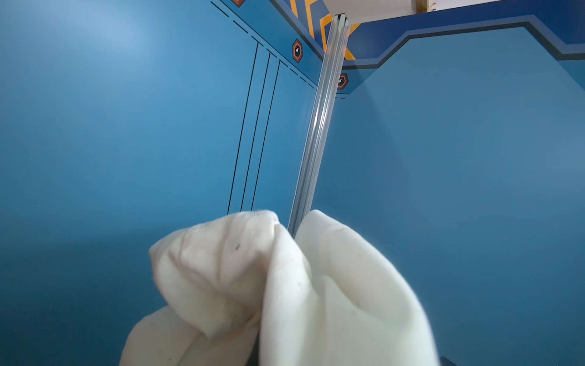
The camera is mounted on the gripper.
How far is the surface at 466,136 to the surface at 418,215? No need to be exact.
Answer:
Between the surface at 466,136 and the surface at 418,215, the distance is 19 cm.
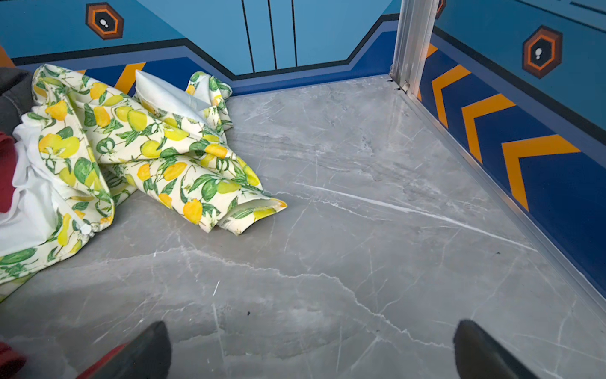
How far is the surface at 450,310 to the surface at 338,43? No need to be exact.
Answer:
Between the surface at 450,310 and the surface at 338,43, the distance is 40 cm.
